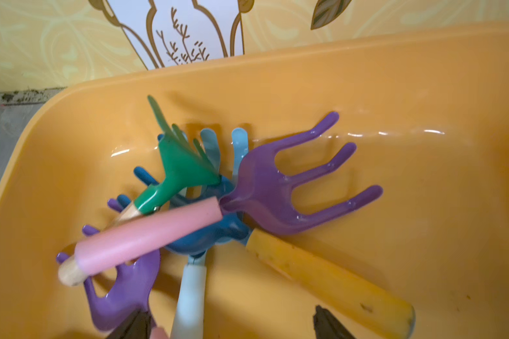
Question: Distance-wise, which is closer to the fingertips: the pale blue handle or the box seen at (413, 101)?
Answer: pale blue handle

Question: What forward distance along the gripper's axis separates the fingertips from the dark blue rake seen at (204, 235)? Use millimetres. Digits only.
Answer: 70

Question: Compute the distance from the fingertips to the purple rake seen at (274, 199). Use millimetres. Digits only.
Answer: 92

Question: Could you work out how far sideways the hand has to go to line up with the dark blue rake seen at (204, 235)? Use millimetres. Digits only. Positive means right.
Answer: -15

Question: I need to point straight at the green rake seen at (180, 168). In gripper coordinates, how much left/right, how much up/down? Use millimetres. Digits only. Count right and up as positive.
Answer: (-32, 35)

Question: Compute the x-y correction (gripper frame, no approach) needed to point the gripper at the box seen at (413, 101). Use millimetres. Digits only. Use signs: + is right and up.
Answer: (139, 74)

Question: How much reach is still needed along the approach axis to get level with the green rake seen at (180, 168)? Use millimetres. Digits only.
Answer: 84

